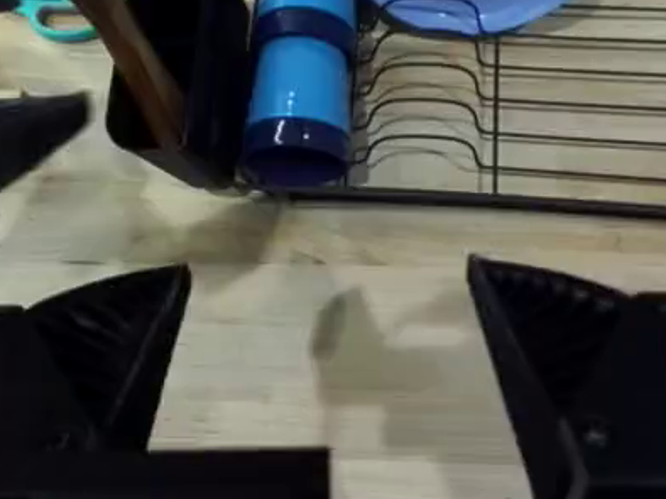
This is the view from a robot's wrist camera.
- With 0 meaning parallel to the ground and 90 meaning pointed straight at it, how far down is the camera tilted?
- 79 degrees
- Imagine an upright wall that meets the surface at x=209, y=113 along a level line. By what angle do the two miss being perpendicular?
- 85 degrees
